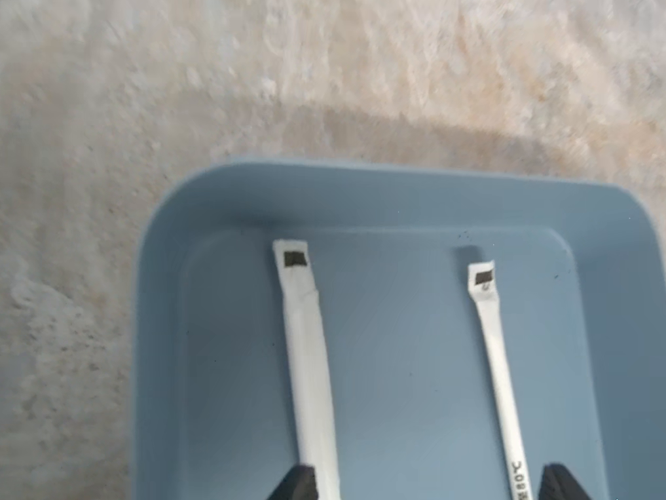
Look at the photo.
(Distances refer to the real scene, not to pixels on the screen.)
d(pixel (120, 180), pixel (80, 23)): 46 mm.
pixel (564, 366) distance from viewpoint: 173 mm.
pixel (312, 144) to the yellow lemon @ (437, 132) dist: Yellow lemon not visible.
blue-grey storage box visible: 1.
